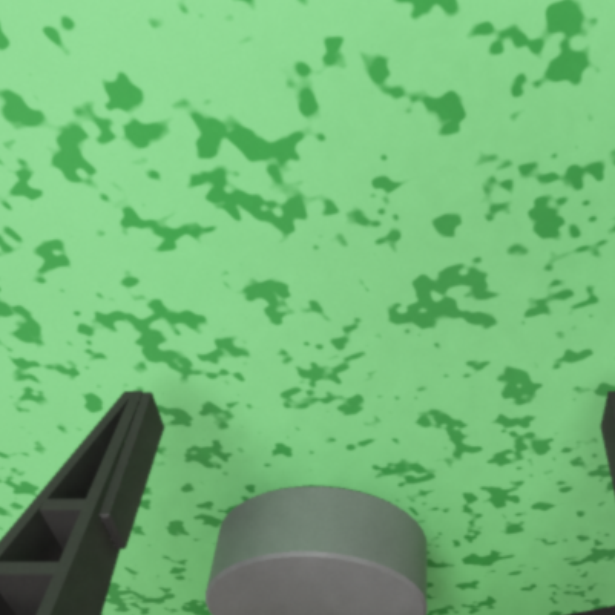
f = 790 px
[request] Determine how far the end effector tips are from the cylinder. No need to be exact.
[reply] 0.06 meters
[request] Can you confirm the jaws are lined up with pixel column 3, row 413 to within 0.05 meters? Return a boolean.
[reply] false
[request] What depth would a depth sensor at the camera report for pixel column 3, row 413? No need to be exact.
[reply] 0.18 meters
